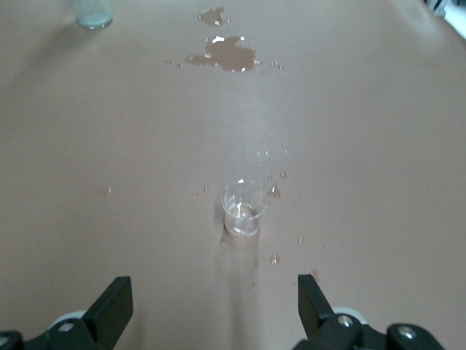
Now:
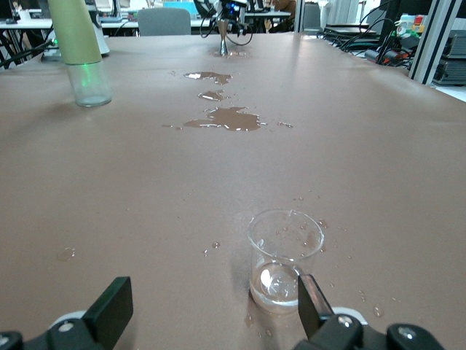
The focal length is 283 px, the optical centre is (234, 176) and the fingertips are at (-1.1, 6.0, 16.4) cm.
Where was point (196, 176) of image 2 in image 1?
[194, 125]
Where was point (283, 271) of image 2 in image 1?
[247, 212]
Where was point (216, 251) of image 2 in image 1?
[205, 193]
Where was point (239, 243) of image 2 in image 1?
[221, 189]
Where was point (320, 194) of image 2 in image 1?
[289, 149]
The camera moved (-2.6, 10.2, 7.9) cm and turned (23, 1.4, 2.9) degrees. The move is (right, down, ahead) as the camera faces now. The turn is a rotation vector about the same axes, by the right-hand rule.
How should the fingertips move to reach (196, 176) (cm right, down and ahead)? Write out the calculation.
Same point in image 1: (194, 125)
Lens distortion: small
Corrected for the turn = (194, 125) rotated by (-23, -1.4, -2.9) degrees = (187, 243)
Shift in y = 243 - 176 = 67 px
Pixels from centre = 243 - 176 = 67 px
Depth = (focal length · move down - pixels from centre · move ahead) / shift = (283 · 10.2 - 67 · 7.9) / 67 = (2886.6 - 529.3) / 67 = 2357.3 / 67 = 35.2 cm
Right of the camera = (x - centre x) · depth / focal length = (196 - 234) · 35.2 / 283 = -4.7 cm
Down from the camera = (y - centre y) · depth / focal length = (176 - 176) · 35.2 / 283 = 0.0 cm
From the fingertips = (right, down, depth) - fingertips = (-4.7, 0.0, 35.2) - (-1.1, 6.0, 16.4) = (-3.6, -6.0, 18.8) cm
Between the fingers? no
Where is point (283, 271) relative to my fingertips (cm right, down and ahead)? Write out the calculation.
Same point in image 1: (247, 212)
Lens distortion: small
Corrected for the turn = (247, 212) rotated by (-23, -1.4, -2.9) degrees = (247, 340)
Shift in y = 340 - 271 = 69 px
Pixels from centre = 340 - 176 = 164 px
Depth = (focal length · move down - pixels from centre · move ahead) / shift = (283 · 10.2 - 164 · 7.9) / 69 = (2886.6 - 1295.6) / 69 = 1591 / 69 = 23.1 cm
Right of the camera = (x - centre x) · depth / focal length = (283 - 234) · 23.1 / 283 = 4.0 cm
Down from the camera = (y - centre y) · depth / focal length = (271 - 176) · 23.1 / 283 = 7.8 cm
From the fingertips = (right, down, depth) - fingertips = (4.0, 7.8, 23.1) - (-1.1, 6.0, 16.4) = (5.1, 1.8, 6.7) cm
Between the fingers? no
